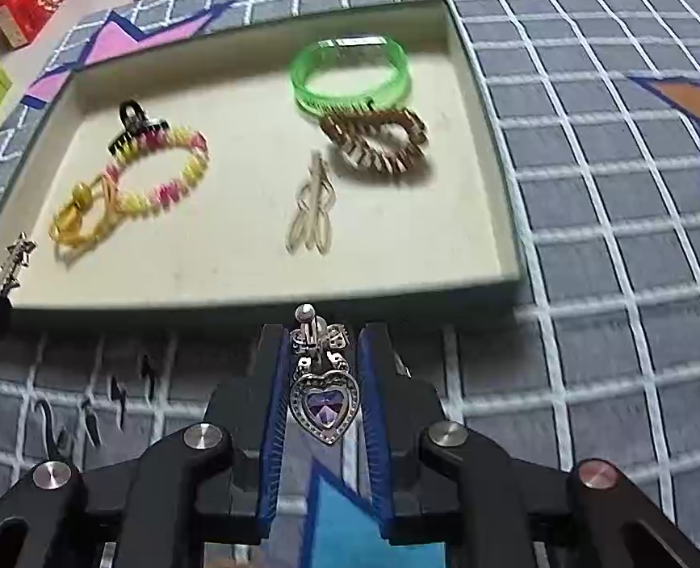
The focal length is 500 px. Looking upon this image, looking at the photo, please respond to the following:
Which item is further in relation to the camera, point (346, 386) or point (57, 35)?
point (57, 35)

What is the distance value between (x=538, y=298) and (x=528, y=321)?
0.012 meters

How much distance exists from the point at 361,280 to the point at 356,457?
8.0cm

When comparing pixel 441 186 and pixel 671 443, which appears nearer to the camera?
pixel 671 443

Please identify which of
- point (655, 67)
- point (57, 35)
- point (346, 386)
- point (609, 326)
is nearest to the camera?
point (346, 386)

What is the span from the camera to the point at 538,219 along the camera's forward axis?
0.230 m

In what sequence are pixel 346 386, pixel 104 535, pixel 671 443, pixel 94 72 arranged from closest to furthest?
pixel 104 535 < pixel 346 386 < pixel 671 443 < pixel 94 72

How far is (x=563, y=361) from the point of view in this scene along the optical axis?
7.69 inches

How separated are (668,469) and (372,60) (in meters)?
0.289

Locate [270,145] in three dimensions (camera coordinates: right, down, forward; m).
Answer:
(-0.046, -0.080, 0.277)

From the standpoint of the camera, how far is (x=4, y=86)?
1441 mm

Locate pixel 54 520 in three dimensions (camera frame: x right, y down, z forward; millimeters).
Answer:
(-40, 35, 54)

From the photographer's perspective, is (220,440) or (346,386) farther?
(346,386)

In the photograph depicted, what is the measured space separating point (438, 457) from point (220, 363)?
0.162m

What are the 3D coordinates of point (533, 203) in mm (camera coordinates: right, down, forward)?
(92, -38, 235)

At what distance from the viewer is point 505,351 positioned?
202mm

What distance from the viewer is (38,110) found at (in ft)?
1.178

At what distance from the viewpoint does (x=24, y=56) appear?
160.1 centimetres

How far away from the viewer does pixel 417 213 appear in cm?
24.1

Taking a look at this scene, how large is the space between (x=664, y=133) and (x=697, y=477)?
0.631ft

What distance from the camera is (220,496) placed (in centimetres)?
6.9

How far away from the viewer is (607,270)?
0.692 feet

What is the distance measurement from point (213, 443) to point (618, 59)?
33.6 cm
